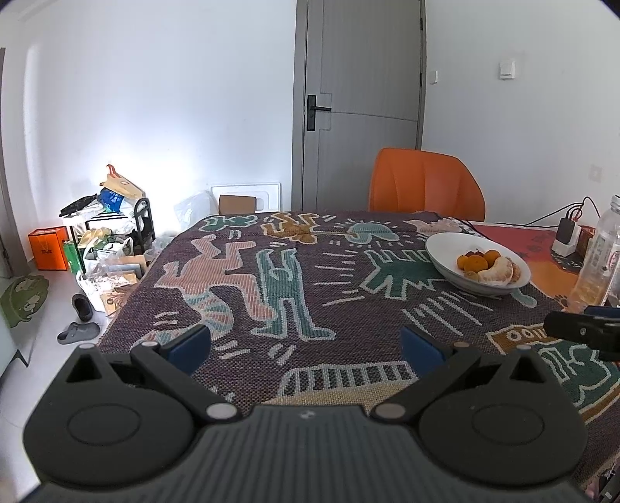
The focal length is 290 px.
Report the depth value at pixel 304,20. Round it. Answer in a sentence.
Pixel 304,20 sits about 4 ft away.

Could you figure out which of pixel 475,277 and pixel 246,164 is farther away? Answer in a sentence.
Pixel 246,164 is further away.

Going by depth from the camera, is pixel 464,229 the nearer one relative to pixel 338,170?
Yep

